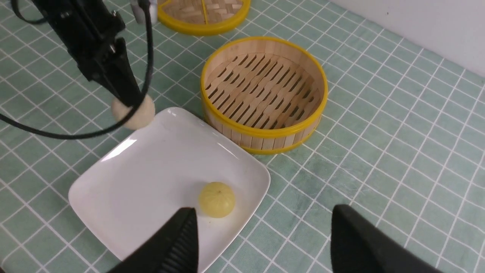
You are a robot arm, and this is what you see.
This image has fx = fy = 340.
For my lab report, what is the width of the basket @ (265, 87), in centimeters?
22.8 cm.

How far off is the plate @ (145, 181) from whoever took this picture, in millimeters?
550 mm.

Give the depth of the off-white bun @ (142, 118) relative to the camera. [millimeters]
469 mm.

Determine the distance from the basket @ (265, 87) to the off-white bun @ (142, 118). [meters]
0.255 m.

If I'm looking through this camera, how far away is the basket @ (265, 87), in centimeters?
64.1 cm.

